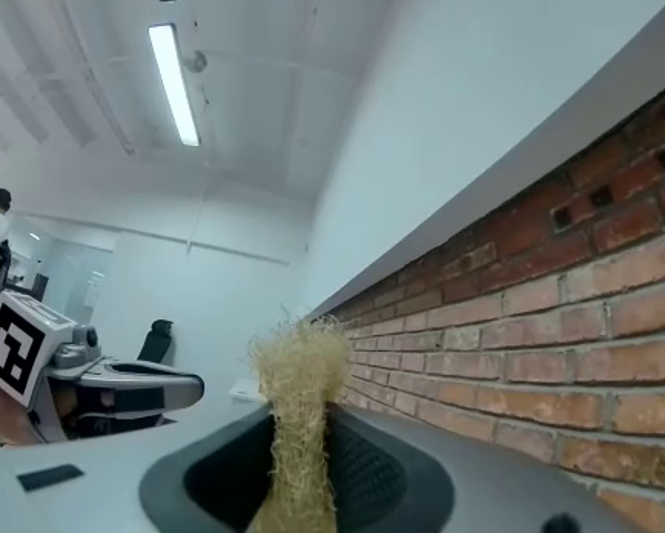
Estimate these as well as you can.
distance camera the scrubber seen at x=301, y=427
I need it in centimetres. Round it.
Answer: 8 cm
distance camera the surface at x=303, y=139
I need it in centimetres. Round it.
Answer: 226 cm
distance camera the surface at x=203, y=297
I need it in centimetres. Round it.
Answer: 231 cm
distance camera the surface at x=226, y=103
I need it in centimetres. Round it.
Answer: 198 cm
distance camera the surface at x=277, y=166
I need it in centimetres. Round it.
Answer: 282 cm
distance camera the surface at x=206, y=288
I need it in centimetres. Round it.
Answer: 236 cm
